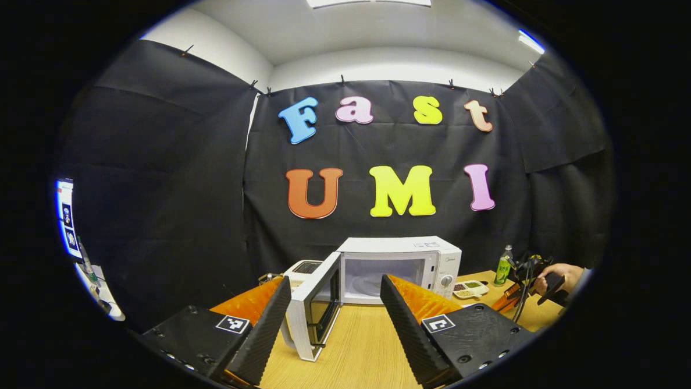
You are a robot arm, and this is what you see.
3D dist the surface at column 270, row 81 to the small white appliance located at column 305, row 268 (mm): 2240
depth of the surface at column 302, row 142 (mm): 1026
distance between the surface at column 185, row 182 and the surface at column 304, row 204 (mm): 644
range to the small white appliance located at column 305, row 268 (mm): 581
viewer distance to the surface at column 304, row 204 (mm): 965
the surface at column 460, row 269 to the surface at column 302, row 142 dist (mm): 1210
